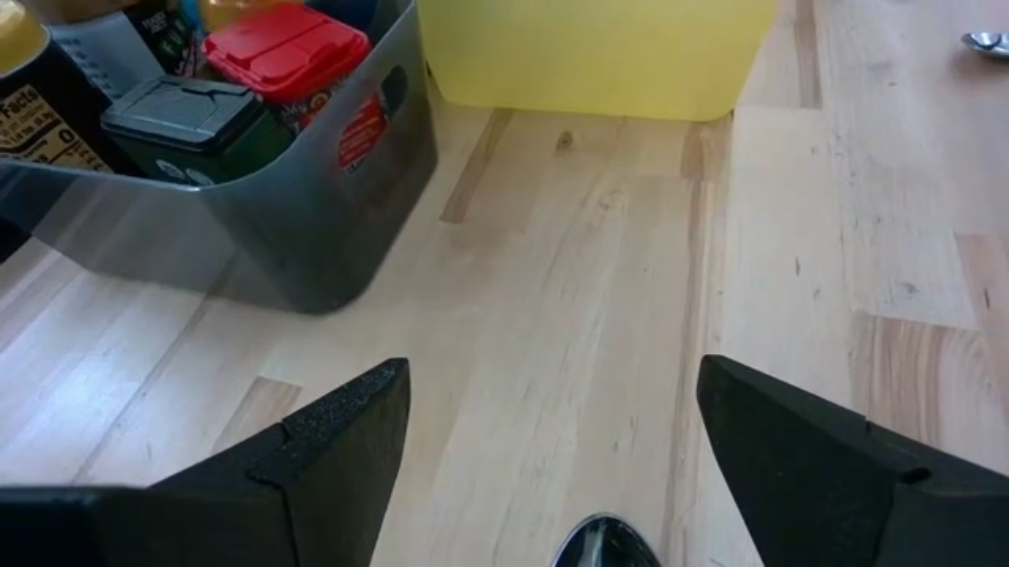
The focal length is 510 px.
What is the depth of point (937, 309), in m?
0.188
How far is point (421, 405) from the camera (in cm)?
19.0
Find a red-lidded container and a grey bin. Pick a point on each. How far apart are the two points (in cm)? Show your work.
Red-lidded container: at (289, 52), depth ≈ 18.9 cm
Grey bin: at (275, 238), depth ≈ 18.0 cm
Gap across the image ≈ 7.0 cm
Depth gap = 18.9 - 18.0 = 0.9 cm
Distance = √(gap across the image² + depth gap²) = √(7.0² + 0.9²) = 7.1 cm
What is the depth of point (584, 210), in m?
0.239
